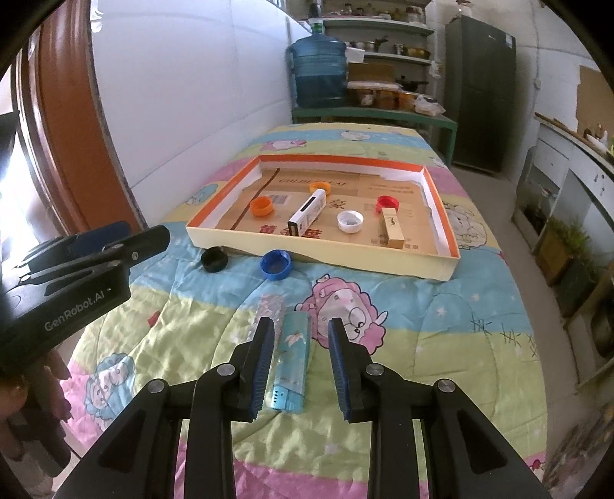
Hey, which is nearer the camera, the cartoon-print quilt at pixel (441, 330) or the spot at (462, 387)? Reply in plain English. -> Of the cartoon-print quilt at pixel (441, 330) and the spot at (462, 387), the shallower in depth is the spot at (462, 387).
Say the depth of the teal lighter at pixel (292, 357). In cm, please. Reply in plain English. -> The camera sees the teal lighter at pixel (292, 357) at a depth of 16.4cm.
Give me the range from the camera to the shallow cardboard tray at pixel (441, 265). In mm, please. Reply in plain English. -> The distance between the lens and the shallow cardboard tray at pixel (441, 265) is 199mm.
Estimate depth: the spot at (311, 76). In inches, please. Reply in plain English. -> The z-distance from the camera to the spot at (311, 76) is 34.7in.
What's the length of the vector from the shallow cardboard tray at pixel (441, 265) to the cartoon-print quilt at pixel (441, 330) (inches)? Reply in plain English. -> As the crow flies, the shallow cardboard tray at pixel (441, 265) to the cartoon-print quilt at pixel (441, 330) is 2.5in.
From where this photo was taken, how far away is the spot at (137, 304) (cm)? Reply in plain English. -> From where the picture was taken, the spot at (137, 304) is about 21.8cm away.
